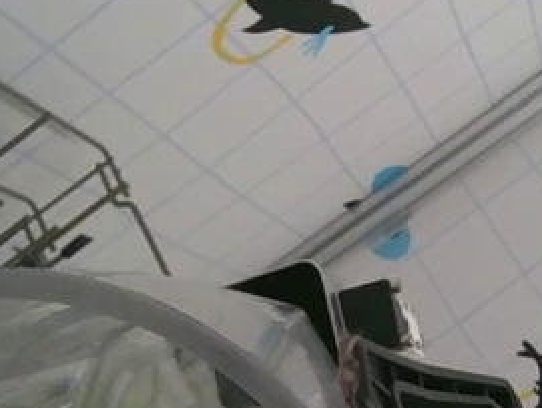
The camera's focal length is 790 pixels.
is the spot at pixel [253, 268] closer than 40 centimetres to the camera
Yes or no?
No.

For this image, is the camera closer to the spot at pixel [45, 103] or not, when compared with the spot at pixel [418, 185]? Yes or no?
Yes.

Camera-to-spot at pixel [532, 89] range? Spell it out.
Eighty-four centimetres.

distance from the spot at pixel [45, 103] to the spot at pixel [253, 268]? Spell it out.
Thirty-seven centimetres.

depth from camera for the spot at pixel [249, 43]
Spell it out.
Sixty-one centimetres.

how far away is the spot at pixel [5, 236] from the camera in this shot
Spell it out.
Sixty centimetres.

Is it more than 50 centimetres from the camera to the spot at pixel [209, 139]? Yes or no?
Yes.

How far does the spot at pixel [249, 43] sit from the spot at pixel [418, 185]? Spell it out.
Thirty-two centimetres.

